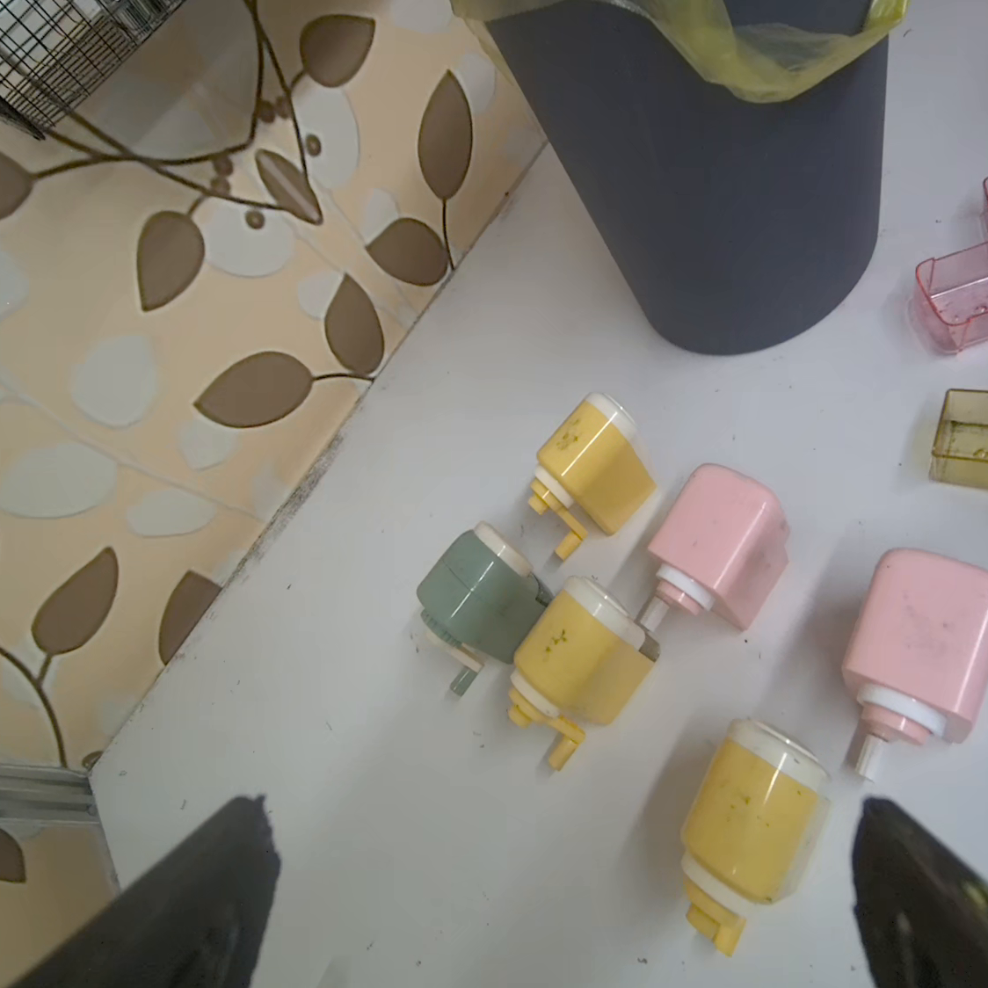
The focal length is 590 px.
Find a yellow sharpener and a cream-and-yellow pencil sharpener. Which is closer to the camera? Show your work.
Yellow sharpener: at (759, 807), depth ≈ 24.9 cm
Cream-and-yellow pencil sharpener: at (590, 469), depth ≈ 38.1 cm
Comparison: 24.9 < 38.1
Closer: yellow sharpener
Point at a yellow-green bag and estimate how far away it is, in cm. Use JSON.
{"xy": [771, 60], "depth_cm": 25.3}
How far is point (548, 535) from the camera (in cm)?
46.1
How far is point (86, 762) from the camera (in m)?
0.617
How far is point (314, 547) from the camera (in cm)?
58.3
